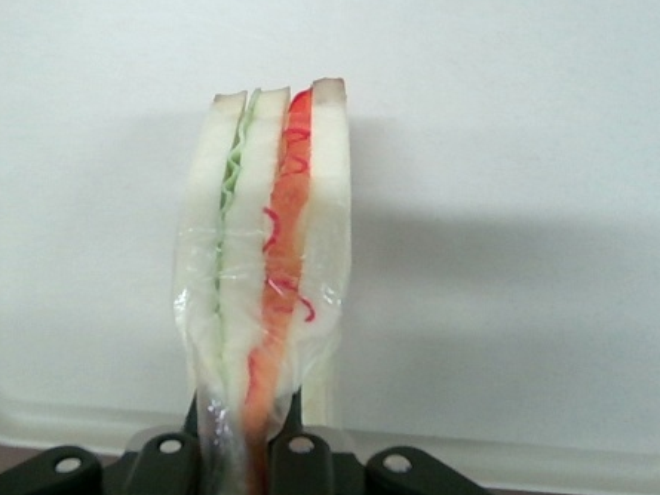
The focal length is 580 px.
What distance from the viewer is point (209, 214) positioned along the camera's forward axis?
0.158 meters

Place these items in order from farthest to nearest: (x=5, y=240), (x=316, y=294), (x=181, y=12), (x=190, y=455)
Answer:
(x=5, y=240), (x=181, y=12), (x=316, y=294), (x=190, y=455)

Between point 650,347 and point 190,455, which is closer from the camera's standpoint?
point 190,455

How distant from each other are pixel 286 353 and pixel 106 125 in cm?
16.8

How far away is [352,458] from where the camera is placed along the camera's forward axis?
0.125m

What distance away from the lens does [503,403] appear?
29.2 cm

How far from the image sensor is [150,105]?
254 mm

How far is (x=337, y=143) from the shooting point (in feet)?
0.576

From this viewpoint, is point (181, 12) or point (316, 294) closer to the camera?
point (316, 294)

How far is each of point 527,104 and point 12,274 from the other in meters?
0.254

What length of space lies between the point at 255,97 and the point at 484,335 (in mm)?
161

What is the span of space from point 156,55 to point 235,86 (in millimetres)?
38

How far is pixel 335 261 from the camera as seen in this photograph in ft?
0.503

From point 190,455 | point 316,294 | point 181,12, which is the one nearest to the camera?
point 190,455

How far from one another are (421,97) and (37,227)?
0.622ft

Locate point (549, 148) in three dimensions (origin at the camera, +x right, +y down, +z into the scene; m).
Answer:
(0.098, -0.045, 0.262)

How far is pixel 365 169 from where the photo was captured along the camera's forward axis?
0.858ft

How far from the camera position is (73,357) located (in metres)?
0.282

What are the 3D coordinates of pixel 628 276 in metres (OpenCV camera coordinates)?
(0.139, 0.013, 0.278)

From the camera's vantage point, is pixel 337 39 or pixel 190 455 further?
pixel 337 39

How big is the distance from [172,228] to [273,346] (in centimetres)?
14.5

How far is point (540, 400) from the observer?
29.2cm

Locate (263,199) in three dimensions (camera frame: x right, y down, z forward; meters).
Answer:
(-0.019, -0.014, 0.162)
